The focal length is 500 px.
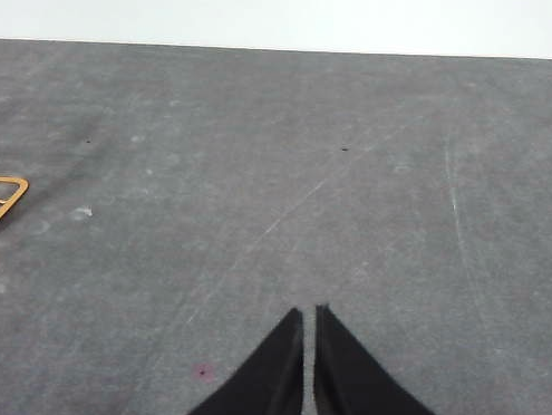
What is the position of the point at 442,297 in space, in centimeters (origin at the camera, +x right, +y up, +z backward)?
(9.9, -5.4, -29.5)

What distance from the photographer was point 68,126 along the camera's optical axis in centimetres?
47.2

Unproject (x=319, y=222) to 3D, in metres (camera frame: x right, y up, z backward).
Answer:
(0.031, -0.011, -0.355)

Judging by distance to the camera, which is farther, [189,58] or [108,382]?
[189,58]

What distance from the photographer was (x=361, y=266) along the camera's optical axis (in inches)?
12.44

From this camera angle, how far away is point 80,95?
53.0 centimetres

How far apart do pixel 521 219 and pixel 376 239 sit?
116 mm

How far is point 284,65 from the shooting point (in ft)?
2.076

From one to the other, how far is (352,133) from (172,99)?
193 millimetres

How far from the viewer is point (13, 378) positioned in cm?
24.7

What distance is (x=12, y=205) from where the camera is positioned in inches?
14.38

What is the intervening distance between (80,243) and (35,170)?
110mm

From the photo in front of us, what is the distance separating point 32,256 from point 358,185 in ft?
0.762

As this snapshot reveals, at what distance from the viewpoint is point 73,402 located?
0.777 feet

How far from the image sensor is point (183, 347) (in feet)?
0.861

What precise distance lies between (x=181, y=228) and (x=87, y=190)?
8.8cm

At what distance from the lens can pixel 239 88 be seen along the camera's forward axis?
0.562 m

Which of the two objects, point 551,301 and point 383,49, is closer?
point 551,301

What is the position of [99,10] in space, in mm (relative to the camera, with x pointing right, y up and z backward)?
(-224, 252, -658)

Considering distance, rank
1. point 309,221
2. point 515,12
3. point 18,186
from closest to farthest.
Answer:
point 309,221, point 18,186, point 515,12

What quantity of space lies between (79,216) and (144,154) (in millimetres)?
94

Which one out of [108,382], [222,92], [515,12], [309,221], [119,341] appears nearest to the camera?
[108,382]

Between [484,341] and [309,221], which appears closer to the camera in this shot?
[484,341]
